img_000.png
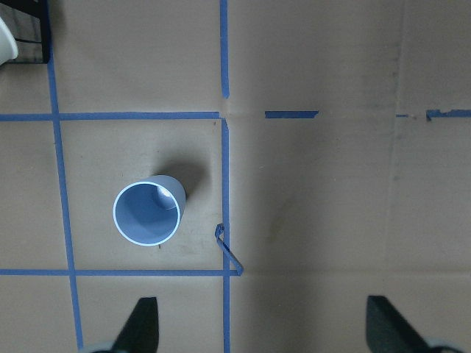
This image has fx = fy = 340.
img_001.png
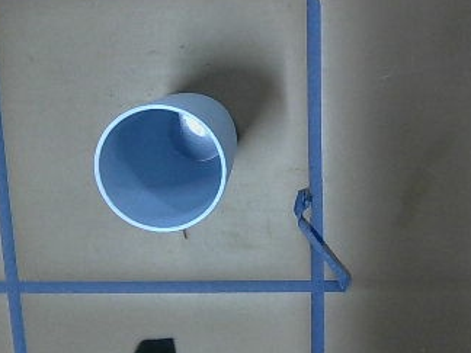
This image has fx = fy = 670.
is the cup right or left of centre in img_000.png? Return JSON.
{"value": "left"}
